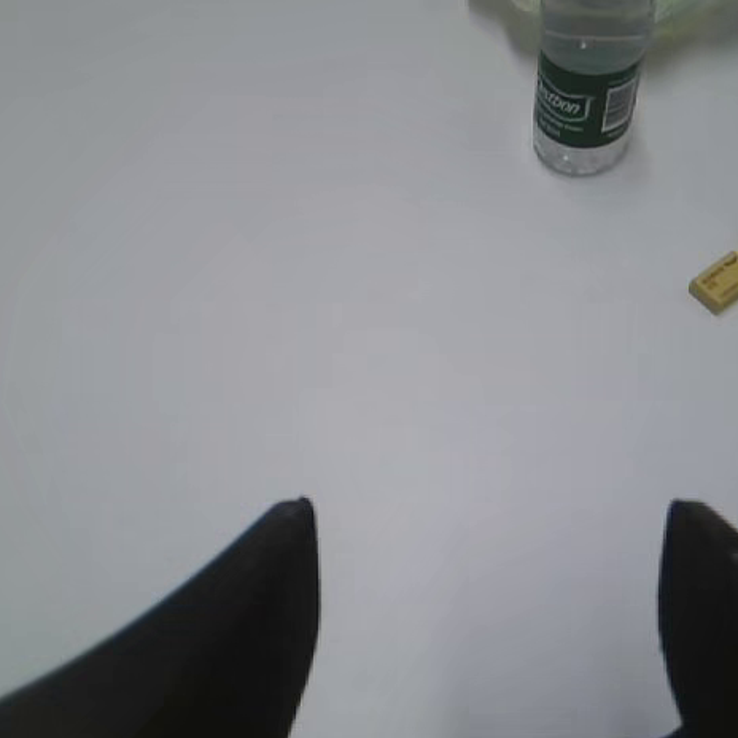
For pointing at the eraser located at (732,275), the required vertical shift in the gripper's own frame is down.
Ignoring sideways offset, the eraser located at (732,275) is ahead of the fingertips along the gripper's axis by 307 mm.
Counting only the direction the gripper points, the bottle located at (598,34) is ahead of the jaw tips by 322 mm.
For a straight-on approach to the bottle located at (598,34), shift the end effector 60 mm right and 78 mm up.
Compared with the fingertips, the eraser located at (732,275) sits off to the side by 137 mm right.
